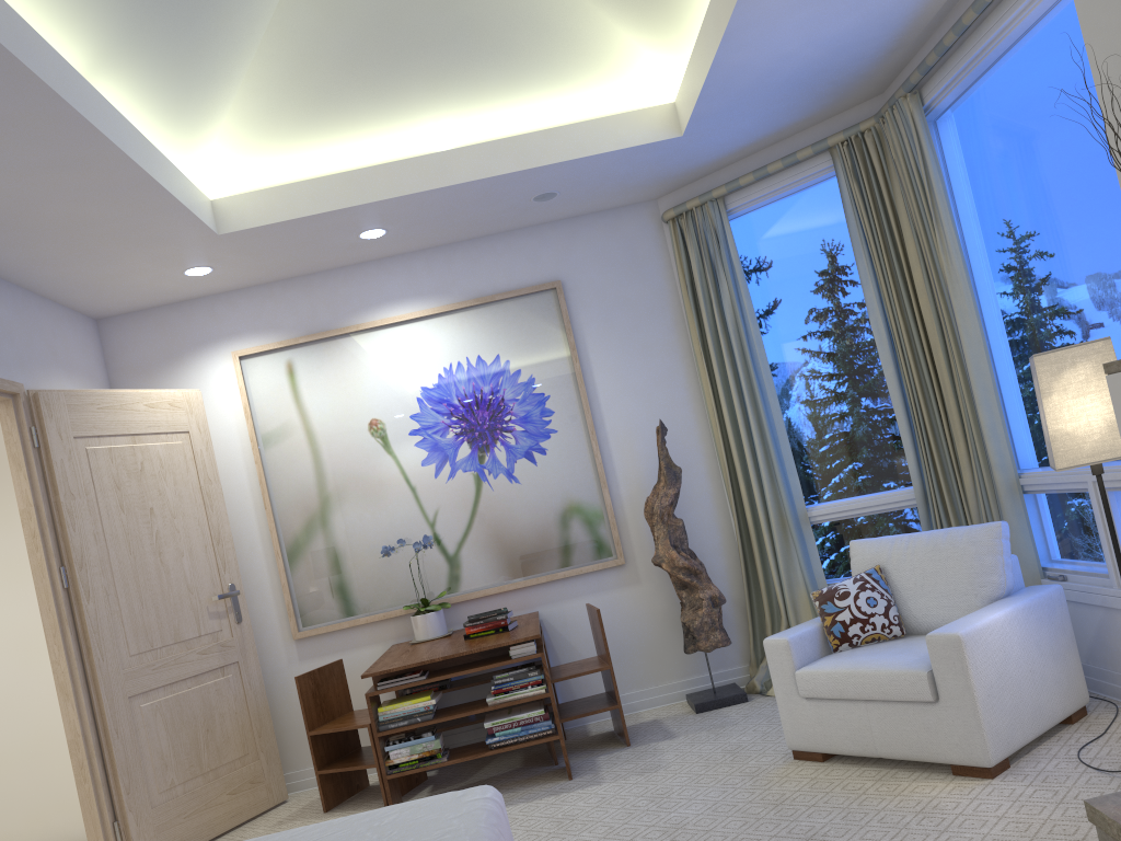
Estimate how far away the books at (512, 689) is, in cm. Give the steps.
Edge pixels: (486, 697), (546, 684)
True span ≈ 25.4 cm
Apparent span = √((546 − 486)² + (697 − 684)²) = 61 px
Focal length ≈ 970 px
Distance = focal length × true span ÷ apparent span = 970 × 25.4 ÷ 61 = 403.9 cm
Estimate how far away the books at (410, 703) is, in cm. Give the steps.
Edge pixels: (377, 710), (442, 694)
True span ≈ 27.7 cm
Apparent span = √((442 − 377)² + (710 − 694)²) = 67 px
Distance = focal length × true span ÷ apparent span = 970 × 27.7 ÷ 67 = 401.0 cm
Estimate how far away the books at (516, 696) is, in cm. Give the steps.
Edge pixels: (486, 701), (546, 688)
True span ≈ 25.7 cm
Apparent span = √((546 − 486)² + (701 − 688)²) = 61 px
Distance = focal length × true span ÷ apparent span = 970 × 25.7 ÷ 61 = 408.7 cm
